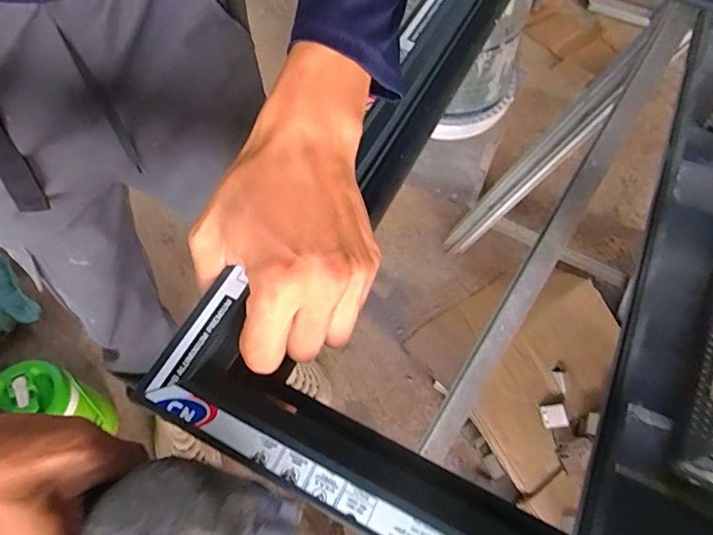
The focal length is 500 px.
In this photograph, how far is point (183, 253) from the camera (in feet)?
4.204

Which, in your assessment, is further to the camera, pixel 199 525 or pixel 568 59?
pixel 568 59

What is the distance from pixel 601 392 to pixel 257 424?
1.037 metres

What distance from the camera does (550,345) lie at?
3.526 feet

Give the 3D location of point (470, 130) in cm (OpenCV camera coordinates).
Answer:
(26.8, -32.2, 116.0)

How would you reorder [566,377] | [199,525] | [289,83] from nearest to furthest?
[199,525] → [289,83] → [566,377]

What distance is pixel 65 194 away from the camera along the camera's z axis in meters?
0.557

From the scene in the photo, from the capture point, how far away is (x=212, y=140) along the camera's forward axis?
1.868ft

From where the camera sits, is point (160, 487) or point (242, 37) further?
point (242, 37)

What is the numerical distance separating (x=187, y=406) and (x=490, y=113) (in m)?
1.041

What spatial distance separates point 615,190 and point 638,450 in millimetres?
1359

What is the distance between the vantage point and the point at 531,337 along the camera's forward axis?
107.8 cm

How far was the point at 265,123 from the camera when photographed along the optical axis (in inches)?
10.26

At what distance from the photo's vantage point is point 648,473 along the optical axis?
276 mm

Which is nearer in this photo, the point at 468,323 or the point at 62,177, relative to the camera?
the point at 62,177

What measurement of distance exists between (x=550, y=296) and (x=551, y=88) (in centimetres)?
97.9

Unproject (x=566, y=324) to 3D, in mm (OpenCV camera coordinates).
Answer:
(465, 126, 1095)

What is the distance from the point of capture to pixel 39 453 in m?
0.200

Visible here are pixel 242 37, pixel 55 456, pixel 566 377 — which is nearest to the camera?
pixel 55 456

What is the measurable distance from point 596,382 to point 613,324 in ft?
0.451

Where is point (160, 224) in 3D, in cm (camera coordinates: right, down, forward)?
(-49.5, -10.8, 125.8)

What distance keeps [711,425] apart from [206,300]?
0.910 feet

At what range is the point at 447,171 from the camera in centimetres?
128.2
